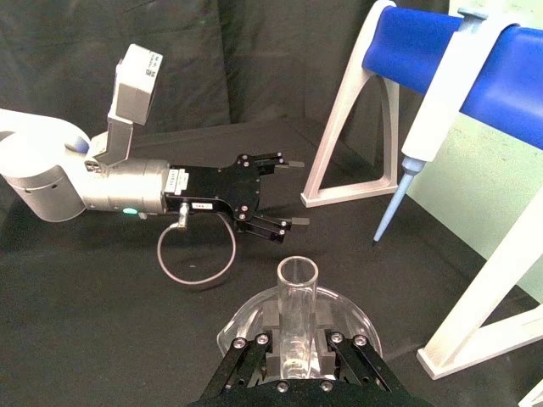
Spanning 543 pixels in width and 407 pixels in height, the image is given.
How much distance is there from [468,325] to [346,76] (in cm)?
31.2

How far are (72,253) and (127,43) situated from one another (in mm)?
410

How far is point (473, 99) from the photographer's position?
0.889 ft

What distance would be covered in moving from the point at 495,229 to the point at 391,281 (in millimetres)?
473

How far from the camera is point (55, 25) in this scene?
57.1 centimetres

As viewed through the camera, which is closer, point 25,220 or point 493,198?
point 25,220

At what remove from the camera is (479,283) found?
257mm

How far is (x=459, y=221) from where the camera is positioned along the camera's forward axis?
81.2 centimetres

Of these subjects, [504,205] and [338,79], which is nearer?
[504,205]

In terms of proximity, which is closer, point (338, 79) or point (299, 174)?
point (299, 174)

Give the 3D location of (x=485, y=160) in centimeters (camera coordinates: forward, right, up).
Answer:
(70.3, 45.6, 9.2)

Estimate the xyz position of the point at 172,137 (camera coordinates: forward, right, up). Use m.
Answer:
(0.712, -0.209, 0.142)

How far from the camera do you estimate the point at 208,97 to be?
2.356 ft

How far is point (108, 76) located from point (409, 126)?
668 mm

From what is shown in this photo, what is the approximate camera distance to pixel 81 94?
645 millimetres

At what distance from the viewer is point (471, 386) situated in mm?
295

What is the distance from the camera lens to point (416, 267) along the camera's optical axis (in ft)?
1.35
